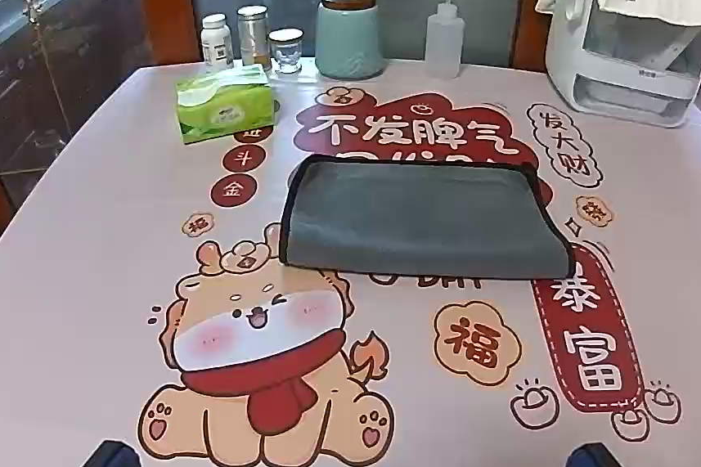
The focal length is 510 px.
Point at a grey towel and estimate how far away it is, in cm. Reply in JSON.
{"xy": [423, 220], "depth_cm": 52.4}
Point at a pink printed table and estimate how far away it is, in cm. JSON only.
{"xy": [104, 240], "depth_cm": 53.7}
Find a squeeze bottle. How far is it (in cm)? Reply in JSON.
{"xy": [442, 32], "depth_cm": 72.7}
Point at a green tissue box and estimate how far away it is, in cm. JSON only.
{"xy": [223, 102], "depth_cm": 62.6}
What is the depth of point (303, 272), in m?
0.499
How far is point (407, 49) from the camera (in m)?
0.863
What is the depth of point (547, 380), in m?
0.419
